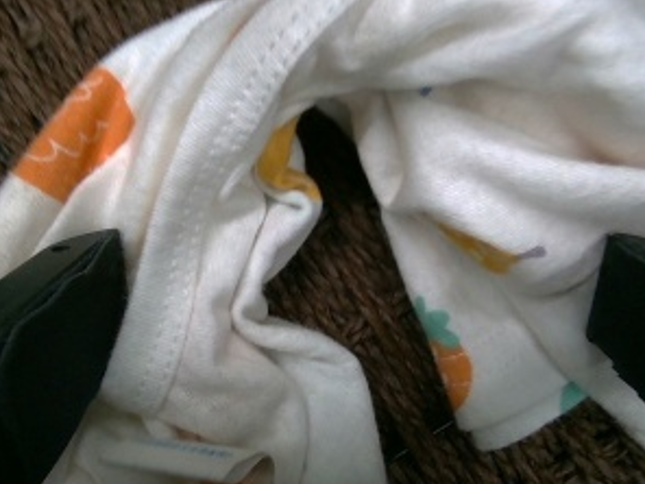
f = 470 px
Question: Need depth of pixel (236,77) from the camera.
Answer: Approx. 7.2 cm

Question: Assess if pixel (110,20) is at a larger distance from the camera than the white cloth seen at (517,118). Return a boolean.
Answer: True

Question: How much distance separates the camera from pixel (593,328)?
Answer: Approx. 8.4 cm

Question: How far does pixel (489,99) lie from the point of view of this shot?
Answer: Approx. 8.3 cm

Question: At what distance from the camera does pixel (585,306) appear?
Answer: Approx. 8.5 cm

